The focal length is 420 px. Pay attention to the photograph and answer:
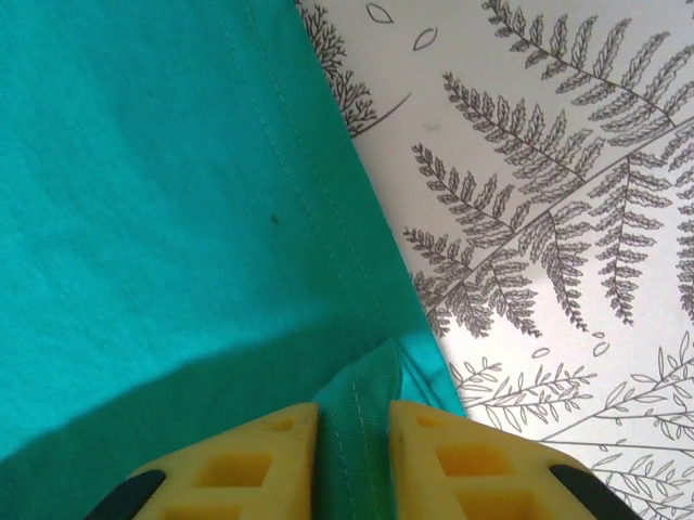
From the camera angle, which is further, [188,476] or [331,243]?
[331,243]

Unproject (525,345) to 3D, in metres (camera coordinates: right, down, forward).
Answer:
(0.049, 0.024, 0.117)

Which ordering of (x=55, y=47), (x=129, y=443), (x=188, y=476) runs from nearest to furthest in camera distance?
1. (x=188, y=476)
2. (x=55, y=47)
3. (x=129, y=443)

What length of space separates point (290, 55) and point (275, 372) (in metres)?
0.084

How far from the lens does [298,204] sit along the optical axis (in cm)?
11.1

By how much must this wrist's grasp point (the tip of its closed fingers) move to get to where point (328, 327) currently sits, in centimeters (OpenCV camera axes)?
(-0.7, -1.7, 2.5)

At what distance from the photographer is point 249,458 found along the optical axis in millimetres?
71

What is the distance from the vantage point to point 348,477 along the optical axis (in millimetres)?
83

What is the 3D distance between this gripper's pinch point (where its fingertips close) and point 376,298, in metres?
0.034

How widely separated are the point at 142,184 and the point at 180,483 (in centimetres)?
7.8

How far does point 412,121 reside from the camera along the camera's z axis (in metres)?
0.104

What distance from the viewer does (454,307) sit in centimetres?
11.5

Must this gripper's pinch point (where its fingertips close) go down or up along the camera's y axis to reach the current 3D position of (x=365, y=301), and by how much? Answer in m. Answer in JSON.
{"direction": "up", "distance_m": 0.024}

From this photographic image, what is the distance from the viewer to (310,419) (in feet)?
0.266

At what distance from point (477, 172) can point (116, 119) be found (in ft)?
0.304

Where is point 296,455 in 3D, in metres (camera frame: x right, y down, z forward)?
(-0.009, 0.032, 0.068)

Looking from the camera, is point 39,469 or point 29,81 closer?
point 29,81

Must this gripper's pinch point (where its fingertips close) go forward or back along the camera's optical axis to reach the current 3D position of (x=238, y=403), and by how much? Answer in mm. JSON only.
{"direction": "forward", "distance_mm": 29}

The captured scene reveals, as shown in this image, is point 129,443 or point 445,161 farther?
point 129,443

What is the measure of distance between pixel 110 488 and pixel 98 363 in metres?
0.042

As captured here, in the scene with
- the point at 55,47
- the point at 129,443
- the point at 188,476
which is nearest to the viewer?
the point at 188,476

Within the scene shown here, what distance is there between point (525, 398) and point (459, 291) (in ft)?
0.126

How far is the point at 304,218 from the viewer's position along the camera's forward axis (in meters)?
0.112

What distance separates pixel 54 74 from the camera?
104 mm

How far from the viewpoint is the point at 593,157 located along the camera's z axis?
0.106 metres

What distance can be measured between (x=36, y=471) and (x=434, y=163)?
149 millimetres

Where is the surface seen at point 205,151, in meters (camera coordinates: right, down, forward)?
(-0.037, -0.028, 0.108)
